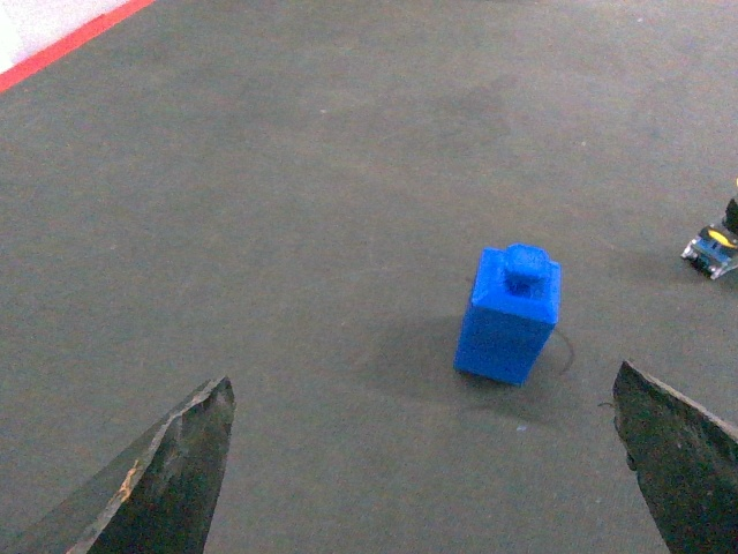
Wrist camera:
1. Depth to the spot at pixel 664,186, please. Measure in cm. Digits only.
45.1
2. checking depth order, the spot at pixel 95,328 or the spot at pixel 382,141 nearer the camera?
spot at pixel 95,328
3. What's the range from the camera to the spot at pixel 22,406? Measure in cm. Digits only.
28.2
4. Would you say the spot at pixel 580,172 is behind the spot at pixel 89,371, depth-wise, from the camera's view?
yes
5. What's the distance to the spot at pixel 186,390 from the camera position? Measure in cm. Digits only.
29.2
